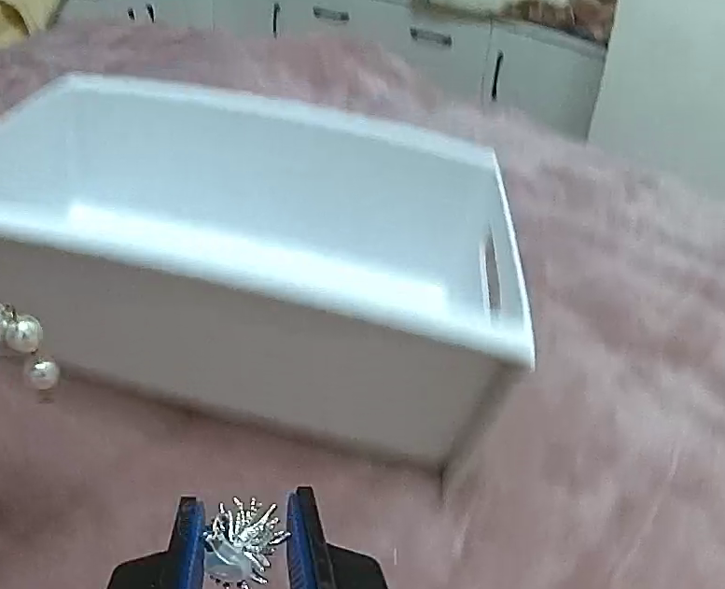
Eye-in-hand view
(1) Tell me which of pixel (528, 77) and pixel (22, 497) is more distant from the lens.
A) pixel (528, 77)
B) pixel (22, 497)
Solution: A
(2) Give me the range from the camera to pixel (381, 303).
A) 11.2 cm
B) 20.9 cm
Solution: B
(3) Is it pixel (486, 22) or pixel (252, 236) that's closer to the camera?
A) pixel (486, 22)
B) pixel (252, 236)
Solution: B
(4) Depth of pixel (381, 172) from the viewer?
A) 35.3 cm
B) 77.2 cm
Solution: A
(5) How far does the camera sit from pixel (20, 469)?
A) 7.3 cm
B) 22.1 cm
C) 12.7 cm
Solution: B
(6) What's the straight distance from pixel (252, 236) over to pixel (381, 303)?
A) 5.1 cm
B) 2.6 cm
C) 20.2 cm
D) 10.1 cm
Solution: C
